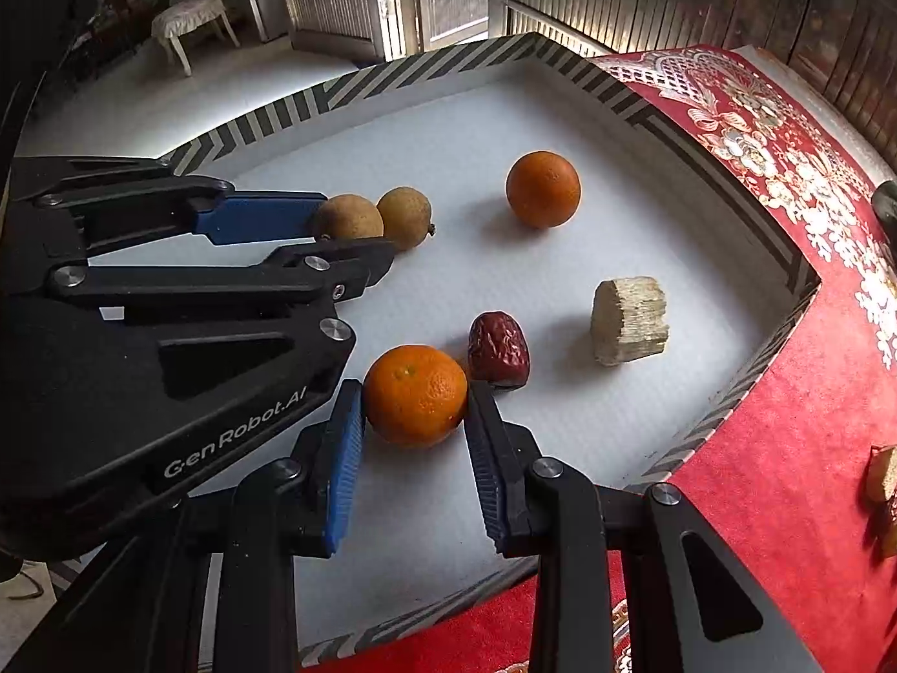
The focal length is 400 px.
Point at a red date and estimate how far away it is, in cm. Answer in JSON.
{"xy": [498, 347], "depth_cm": 12.6}
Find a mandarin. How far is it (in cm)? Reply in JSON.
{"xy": [414, 393], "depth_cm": 10.9}
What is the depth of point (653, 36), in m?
0.55
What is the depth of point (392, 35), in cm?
163.5
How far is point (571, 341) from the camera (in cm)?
14.2
